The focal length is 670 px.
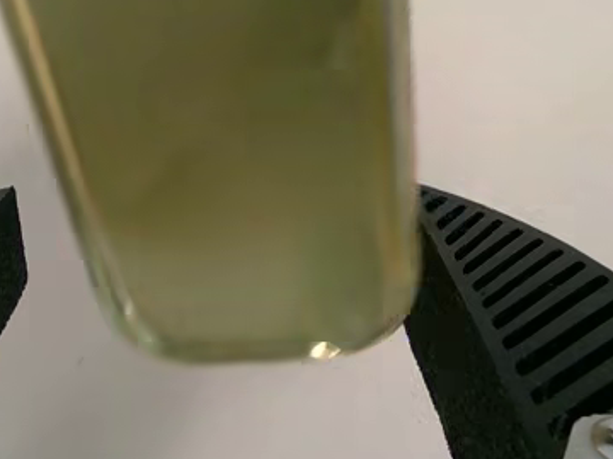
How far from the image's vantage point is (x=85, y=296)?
0.785 ft

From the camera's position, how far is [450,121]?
28.3 cm

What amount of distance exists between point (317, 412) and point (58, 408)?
0.287 ft

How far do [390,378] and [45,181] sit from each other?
15.3 centimetres

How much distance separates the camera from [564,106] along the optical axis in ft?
0.95

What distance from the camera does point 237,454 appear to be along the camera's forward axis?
0.721 feet

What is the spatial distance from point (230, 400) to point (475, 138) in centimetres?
14.5

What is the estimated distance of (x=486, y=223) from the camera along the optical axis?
4.55 inches

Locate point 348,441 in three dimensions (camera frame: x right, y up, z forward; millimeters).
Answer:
(13, -70, 224)

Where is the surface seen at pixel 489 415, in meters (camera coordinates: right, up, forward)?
(0.024, -0.024, 0.091)

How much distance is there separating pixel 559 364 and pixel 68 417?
180mm

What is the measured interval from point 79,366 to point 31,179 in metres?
0.08

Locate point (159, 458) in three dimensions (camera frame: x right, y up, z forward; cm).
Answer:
(-4.8, -7.5, 21.7)

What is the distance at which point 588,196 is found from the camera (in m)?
0.27

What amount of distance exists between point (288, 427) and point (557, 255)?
0.14m

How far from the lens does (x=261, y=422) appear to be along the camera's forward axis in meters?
0.23

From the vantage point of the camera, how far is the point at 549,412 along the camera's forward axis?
0.08m

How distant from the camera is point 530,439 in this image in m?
0.08
